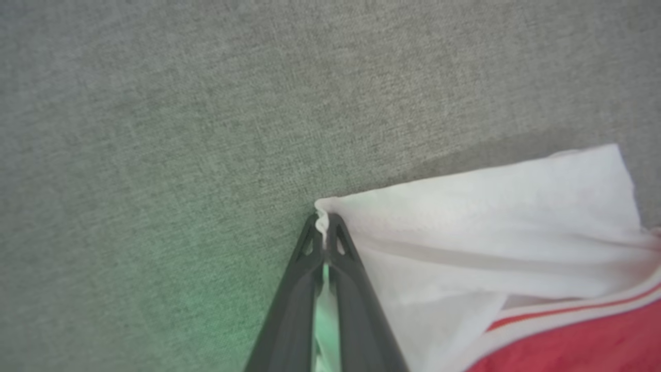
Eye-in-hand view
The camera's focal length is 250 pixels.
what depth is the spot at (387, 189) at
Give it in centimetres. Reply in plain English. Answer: I'd say 9.8 cm.
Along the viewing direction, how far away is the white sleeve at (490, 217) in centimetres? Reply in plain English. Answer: The camera is 9.8 cm from the white sleeve at (490, 217).
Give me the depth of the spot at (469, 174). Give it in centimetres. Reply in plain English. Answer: About 9.9 cm from the camera.
